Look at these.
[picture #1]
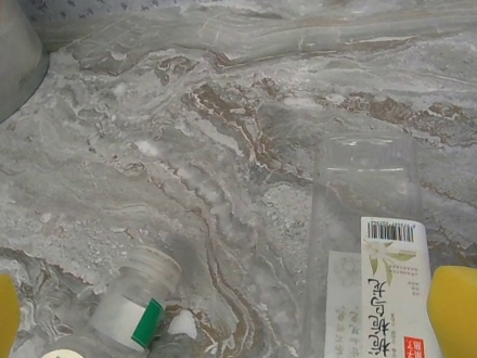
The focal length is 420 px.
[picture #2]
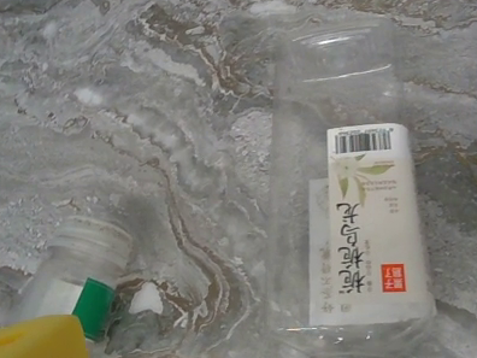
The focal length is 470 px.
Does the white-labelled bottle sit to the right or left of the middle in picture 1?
Left.
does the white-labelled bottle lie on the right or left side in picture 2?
Right.
